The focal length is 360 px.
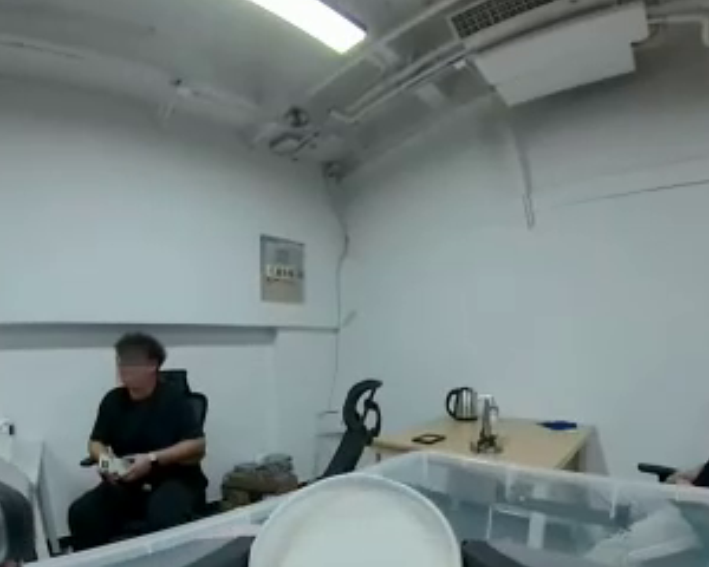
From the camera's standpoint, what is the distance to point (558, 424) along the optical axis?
1.81 meters

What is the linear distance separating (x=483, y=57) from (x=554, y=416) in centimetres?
222.1

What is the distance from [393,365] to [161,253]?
200.5 centimetres

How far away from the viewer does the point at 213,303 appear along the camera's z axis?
2.62 meters

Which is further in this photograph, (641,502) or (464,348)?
(464,348)

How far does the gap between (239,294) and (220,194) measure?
800 millimetres

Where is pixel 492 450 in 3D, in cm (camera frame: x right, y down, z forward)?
(62.8, 72.7, 142.0)

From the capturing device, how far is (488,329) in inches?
95.91

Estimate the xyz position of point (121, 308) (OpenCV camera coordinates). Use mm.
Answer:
(-1550, 110, 2166)

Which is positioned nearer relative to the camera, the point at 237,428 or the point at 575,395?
the point at 575,395

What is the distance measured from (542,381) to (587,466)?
2.041 feet

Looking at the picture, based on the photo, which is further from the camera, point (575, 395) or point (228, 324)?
point (228, 324)

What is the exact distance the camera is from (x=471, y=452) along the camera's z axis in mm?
1410

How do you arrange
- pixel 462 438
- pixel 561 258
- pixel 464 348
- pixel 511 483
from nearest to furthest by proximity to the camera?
1. pixel 511 483
2. pixel 462 438
3. pixel 561 258
4. pixel 464 348

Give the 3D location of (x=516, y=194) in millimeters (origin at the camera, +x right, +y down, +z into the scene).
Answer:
(1119, -650, 2419)

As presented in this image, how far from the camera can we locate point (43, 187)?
1.91m

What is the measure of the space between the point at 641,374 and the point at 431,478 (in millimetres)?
2002

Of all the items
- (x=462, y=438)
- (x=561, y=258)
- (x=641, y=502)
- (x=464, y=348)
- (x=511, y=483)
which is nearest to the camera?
(x=641, y=502)

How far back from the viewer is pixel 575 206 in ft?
6.97

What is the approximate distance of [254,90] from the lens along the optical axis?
2.65m

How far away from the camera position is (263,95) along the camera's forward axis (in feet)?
8.85

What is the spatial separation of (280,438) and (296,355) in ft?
2.45

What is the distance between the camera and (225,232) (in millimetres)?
2770
